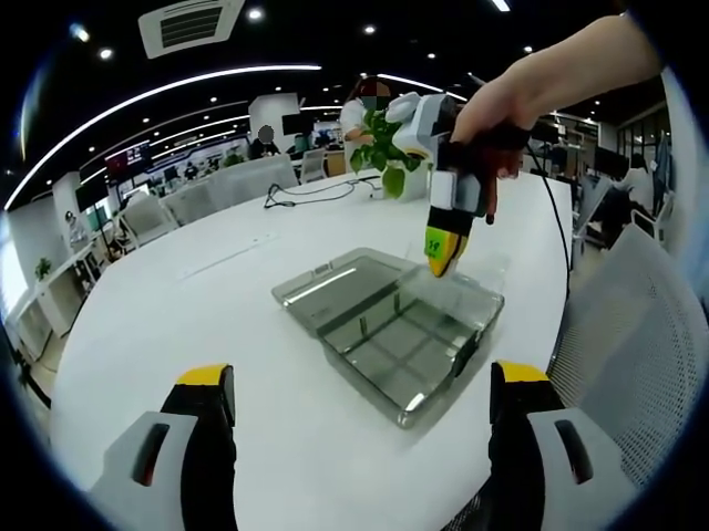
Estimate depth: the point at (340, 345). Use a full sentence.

The z-distance from the camera to the point at (340, 345) is 225 mm.

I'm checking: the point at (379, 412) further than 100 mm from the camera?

yes

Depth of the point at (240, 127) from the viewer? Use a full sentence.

The z-distance from the camera to the point at (240, 127) is 4395 mm.

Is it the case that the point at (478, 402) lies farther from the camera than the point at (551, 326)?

no

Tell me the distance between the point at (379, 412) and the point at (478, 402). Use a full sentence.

The distance from the point at (379, 412) to the point at (478, 402) is 88 mm.

